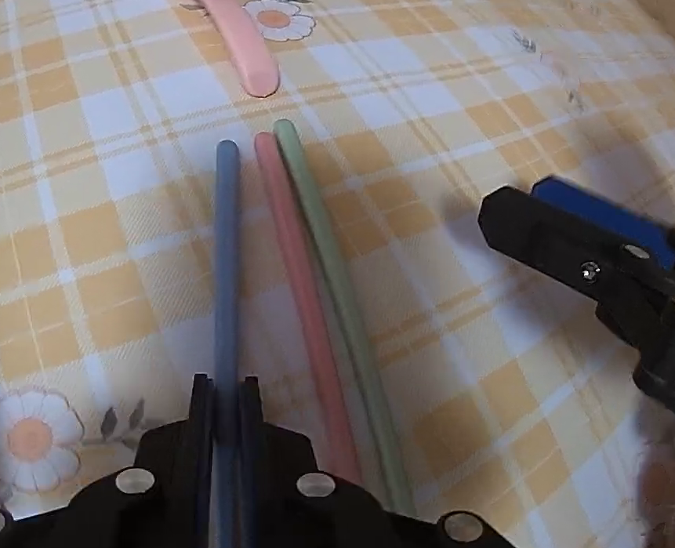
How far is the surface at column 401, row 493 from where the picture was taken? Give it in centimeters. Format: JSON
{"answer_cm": 12.8}

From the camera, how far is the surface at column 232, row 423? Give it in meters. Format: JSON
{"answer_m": 0.121}

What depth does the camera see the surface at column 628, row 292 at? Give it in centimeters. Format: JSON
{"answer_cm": 10.0}

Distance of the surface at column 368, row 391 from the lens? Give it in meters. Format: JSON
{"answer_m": 0.138}

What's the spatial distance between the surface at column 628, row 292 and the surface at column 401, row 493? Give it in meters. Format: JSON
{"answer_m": 0.081}

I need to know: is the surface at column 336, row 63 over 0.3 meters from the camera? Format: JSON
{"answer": false}

